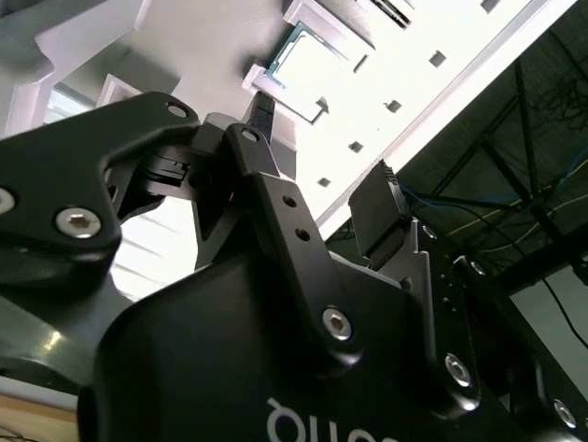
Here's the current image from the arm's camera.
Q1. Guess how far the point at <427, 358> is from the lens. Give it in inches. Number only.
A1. 3.0

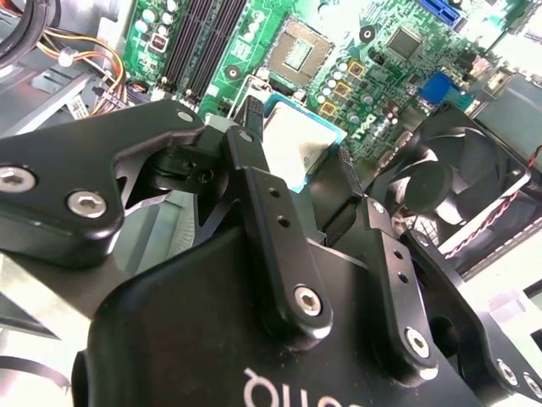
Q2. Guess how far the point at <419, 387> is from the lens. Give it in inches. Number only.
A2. 2.9

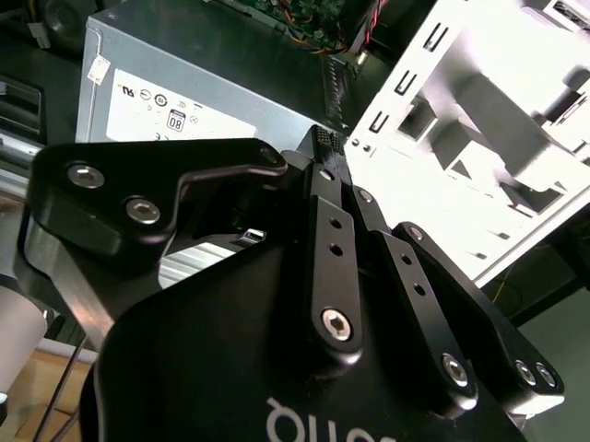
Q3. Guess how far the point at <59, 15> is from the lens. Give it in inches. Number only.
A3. 12.0

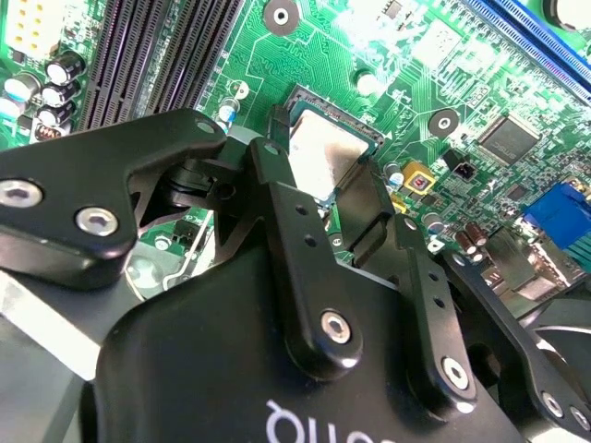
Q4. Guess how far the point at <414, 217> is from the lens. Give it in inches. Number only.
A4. 7.0

